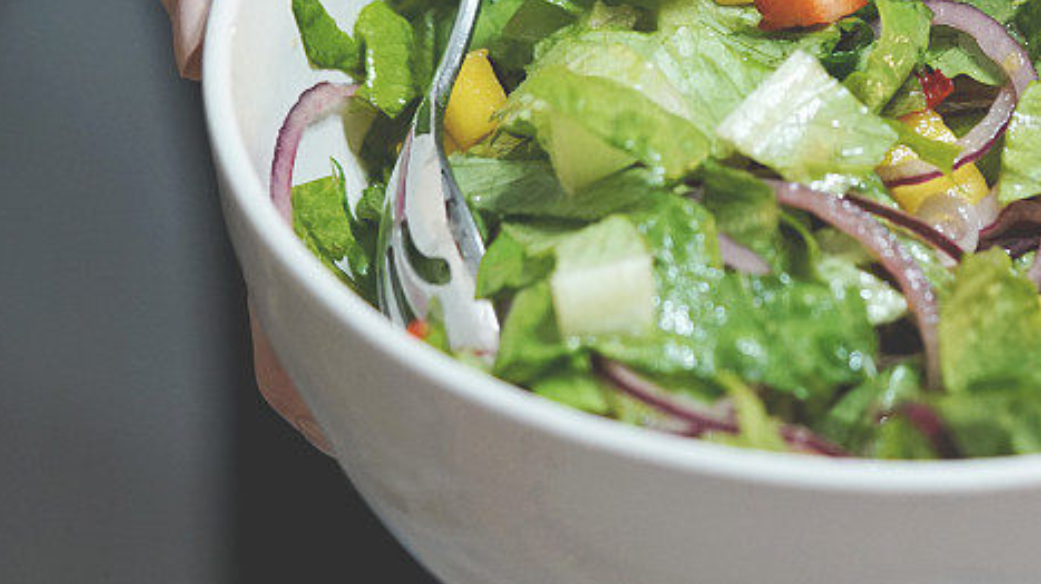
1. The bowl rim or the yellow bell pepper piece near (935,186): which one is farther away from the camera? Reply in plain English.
I'd go with the yellow bell pepper piece.
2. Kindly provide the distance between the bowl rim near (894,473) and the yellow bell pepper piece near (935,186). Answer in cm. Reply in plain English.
My estimate is 10.9 cm.
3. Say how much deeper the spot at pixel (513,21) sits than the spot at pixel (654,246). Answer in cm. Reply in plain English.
Roughly 8.3 cm farther from the camera.
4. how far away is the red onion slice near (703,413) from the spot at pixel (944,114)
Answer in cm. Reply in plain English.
About 11.2 cm apart.
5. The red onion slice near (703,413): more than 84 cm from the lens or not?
no
